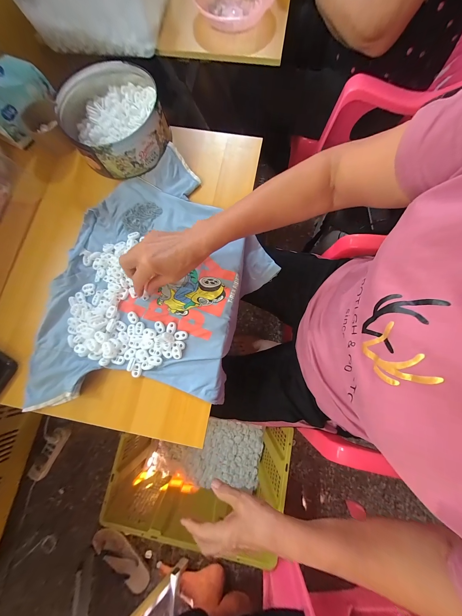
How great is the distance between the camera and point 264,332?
0.91 meters

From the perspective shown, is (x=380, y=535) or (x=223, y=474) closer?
(x=380, y=535)

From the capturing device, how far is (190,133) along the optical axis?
454 millimetres

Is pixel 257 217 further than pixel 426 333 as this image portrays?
Yes

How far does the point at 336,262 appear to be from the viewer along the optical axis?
48.5 cm

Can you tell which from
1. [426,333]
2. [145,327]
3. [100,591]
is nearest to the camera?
[426,333]

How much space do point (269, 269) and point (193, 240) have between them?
7.36 inches

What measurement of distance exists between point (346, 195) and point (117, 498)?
0.95 meters

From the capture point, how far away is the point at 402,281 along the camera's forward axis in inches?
7.60

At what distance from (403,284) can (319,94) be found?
80.5 centimetres

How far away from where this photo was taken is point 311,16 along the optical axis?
1.663ft

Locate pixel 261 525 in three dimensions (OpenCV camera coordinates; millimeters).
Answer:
(42, 304, 296)

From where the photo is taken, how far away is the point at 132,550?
73.3 cm

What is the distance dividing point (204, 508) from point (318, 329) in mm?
702

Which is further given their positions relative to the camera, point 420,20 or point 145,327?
point 420,20

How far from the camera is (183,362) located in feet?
1.16

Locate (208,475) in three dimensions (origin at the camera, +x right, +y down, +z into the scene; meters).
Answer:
(-0.080, 0.587, 0.739)

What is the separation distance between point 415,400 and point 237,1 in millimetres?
902

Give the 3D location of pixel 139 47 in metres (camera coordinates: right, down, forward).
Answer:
(-0.213, -0.605, 0.491)

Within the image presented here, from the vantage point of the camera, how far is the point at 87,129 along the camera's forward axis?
0.42 m

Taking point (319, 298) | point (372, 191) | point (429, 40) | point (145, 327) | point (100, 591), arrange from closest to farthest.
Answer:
1. point (372, 191)
2. point (145, 327)
3. point (319, 298)
4. point (429, 40)
5. point (100, 591)

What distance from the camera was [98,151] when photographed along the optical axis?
36.8 cm

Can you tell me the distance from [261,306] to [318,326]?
0.559 feet
